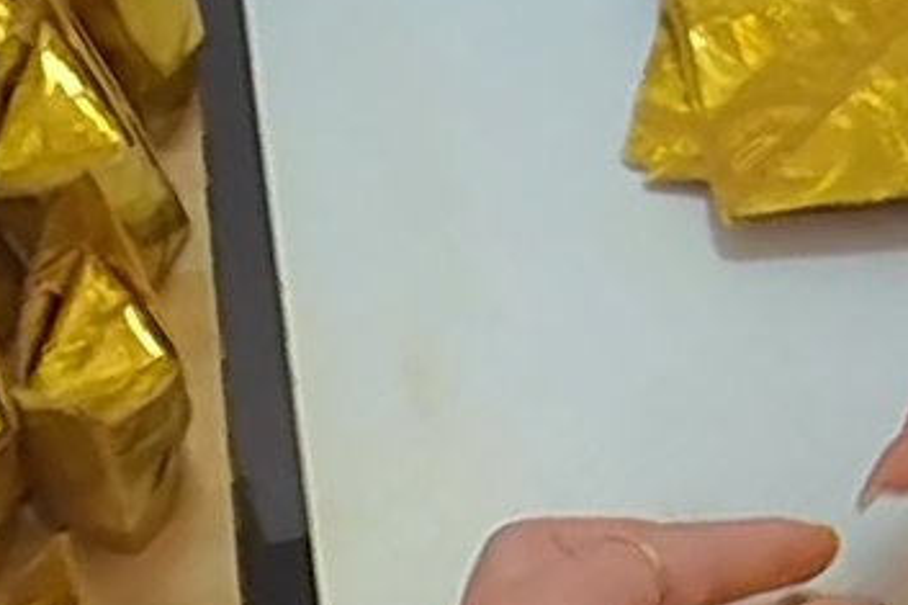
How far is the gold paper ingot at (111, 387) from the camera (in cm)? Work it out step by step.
Edge pixels: (63, 188), (132, 552)
True span ≈ 7.4 cm
Apparent span = √((132 - 63)² + (552 - 188)²) = 370 px
Focal length ≈ 1570 px
Depth = focal length × true span / apparent span = 1570 × 7.4 / 370 = 31.4 cm
